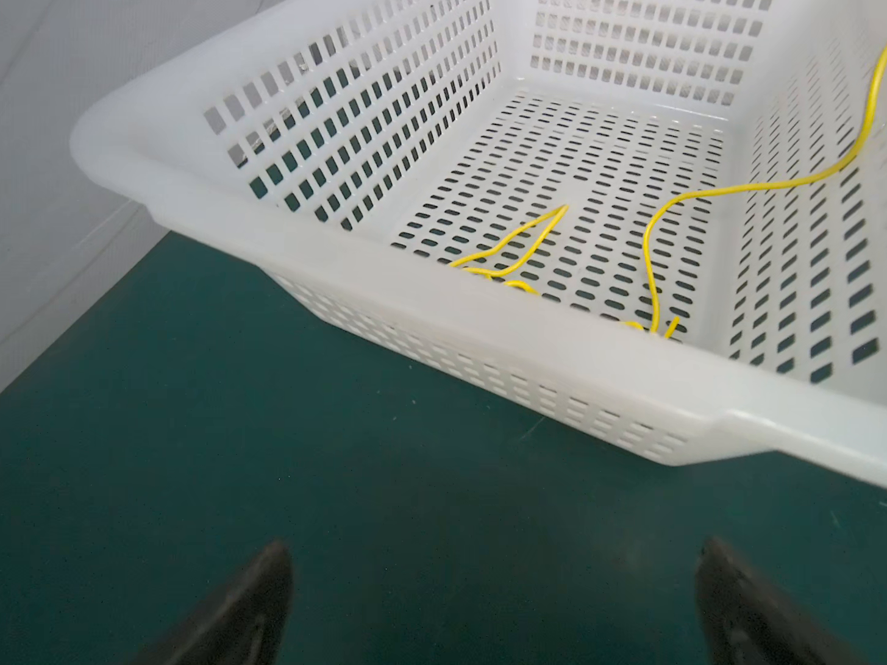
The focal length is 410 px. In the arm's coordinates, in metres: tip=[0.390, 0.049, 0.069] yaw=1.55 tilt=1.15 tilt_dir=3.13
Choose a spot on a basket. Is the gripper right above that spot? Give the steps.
Basket: at (391, 120)
Where the gripper would land: (491, 610)
Error right in the image ≈ -0.057 m
Error up in the image ≈ 0.222 m
Image right, in the arm's axes = (cos(yaw), sin(yaw)) = (cos(1.55), sin(1.55)) = (0.021, 1.000)
Image up, in the arm's axes = (-sin(yaw), cos(yaw)) = (-1.000, 0.021)
Move = error right * image right + error up * image up = -0.057 * (0.021, 1.000) + 0.222 * (-1.000, 0.021) = (-0.223, -0.052) m
Goal = tip + move = (0.390, 0.049) + (-0.223, -0.052) = (0.167, -0.003) m
Length of the move = sqrt((-0.223)^2 + (-0.052)^2) = 0.229 m
Lined up (within 0.02 m)? 0.229 >= 0.02, so no
